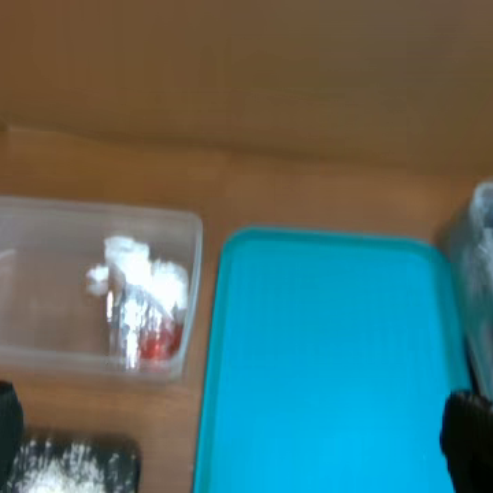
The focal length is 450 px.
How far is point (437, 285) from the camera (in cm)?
59.1
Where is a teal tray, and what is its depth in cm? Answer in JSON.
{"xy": [336, 363], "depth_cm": 53.5}
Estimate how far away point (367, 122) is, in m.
0.64
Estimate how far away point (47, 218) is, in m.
0.55
